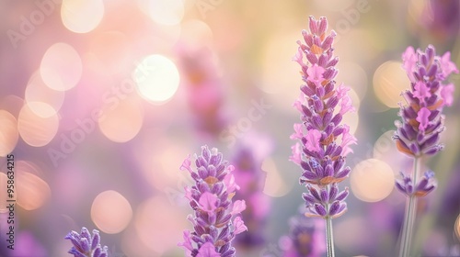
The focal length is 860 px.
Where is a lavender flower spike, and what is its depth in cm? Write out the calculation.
Location: (320, 119)
Opposite edges: (318, 20), (324, 217)
Size in the image = √((324 - 318)² + (217 - 20)²) = 197 px
True size ≈ 6.0 cm
Depth = focal length × true size / size in the image = 860 × 6.0 / 197 = 26.2 cm
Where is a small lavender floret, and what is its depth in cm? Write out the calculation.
Location: (419, 185)
Opposite edges: (396, 186), (435, 183)
Size in the image = √((435 - 396)² + (186 - 183)²) = 39 px
True size ≈ 1.2 cm
Depth = focal length × true size / size in the image = 860 × 1.2 / 39 = 26.5 cm
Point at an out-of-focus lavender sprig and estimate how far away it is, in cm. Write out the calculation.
Location: (252, 189)
Opposite edges: (251, 135), (253, 247)
Size in the image = √((253 - 251)² + (247 - 135)²) = 112 px
True size ≈ 4.3 cm
Depth = focal length × true size / size in the image = 860 × 4.3 / 112 = 33.0 cm
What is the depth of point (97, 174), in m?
0.456
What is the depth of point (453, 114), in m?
0.456
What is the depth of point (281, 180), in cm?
48.1
